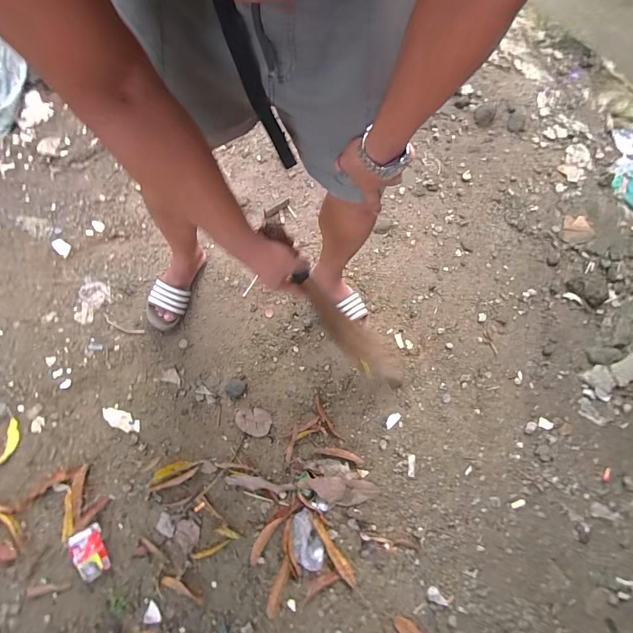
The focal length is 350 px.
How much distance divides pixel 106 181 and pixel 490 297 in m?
1.282

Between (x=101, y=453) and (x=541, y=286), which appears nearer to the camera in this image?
(x=101, y=453)

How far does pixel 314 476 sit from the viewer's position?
0.893 metres

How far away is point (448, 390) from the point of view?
988 millimetres

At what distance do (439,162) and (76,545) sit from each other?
1570 millimetres

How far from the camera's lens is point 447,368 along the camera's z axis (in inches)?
39.74

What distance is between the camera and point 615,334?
1045mm

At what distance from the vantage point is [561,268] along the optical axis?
1.133m

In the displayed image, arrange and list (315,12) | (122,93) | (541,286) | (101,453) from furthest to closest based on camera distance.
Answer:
(541,286) → (101,453) → (315,12) → (122,93)

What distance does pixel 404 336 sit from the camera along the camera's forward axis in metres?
1.023

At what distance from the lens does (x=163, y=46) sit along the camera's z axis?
428 millimetres

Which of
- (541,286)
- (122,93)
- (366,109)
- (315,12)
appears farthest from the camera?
(541,286)

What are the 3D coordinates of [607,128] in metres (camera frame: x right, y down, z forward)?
(1.119, -0.725, 1.345)

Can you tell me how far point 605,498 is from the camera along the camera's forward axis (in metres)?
0.896

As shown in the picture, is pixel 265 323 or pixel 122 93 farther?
pixel 265 323

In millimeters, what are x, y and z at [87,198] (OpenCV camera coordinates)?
(-733, -377, 1117)

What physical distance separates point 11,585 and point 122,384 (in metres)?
0.539

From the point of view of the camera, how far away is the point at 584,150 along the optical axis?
1288 millimetres

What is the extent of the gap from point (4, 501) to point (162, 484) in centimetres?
41.8

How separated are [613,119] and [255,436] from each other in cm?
177.1

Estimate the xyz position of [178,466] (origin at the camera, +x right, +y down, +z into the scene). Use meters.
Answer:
(-0.360, 0.391, 0.911)

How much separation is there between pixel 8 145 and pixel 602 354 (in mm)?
1997
